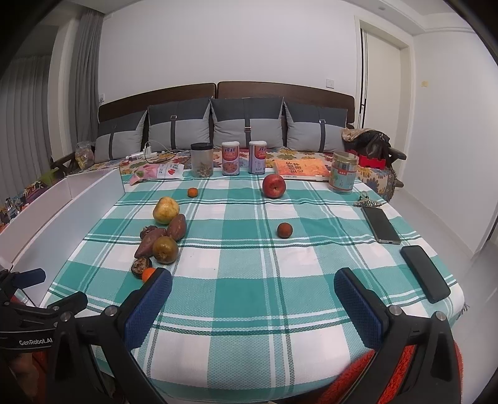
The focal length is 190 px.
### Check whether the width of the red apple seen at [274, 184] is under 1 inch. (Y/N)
N

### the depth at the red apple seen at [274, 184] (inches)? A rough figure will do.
I'd estimate 20 inches.

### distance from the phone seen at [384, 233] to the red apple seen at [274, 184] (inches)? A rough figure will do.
The distance is about 13 inches.

